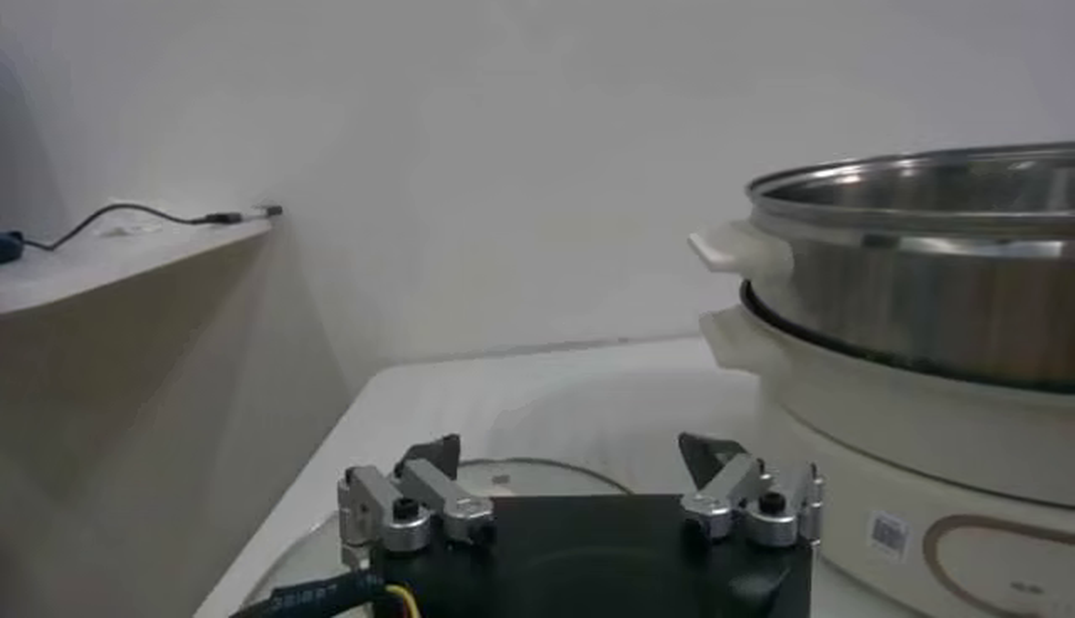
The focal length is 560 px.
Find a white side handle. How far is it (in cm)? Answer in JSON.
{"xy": [736, 249], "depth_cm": 32.2}
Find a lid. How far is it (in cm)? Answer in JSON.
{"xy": [509, 477], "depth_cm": 46.5}
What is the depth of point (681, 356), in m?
0.669
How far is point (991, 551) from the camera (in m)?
0.256
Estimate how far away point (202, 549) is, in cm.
88.8
